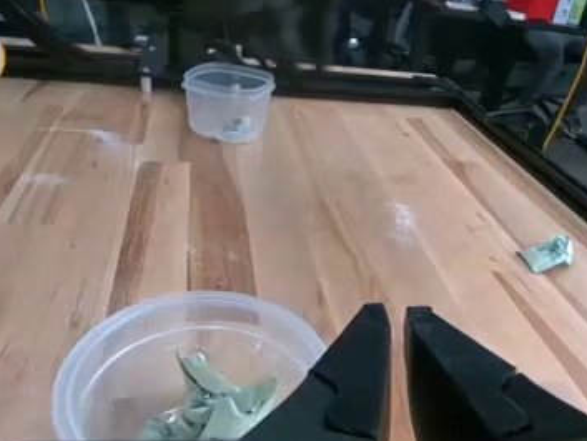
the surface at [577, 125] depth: 328.6 cm.
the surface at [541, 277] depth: 40.2 cm.
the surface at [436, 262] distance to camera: 40.6 cm.
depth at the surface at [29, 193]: 43.9 cm.
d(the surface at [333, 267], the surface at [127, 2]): 92.9 cm.
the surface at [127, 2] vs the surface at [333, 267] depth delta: 72.3 cm.
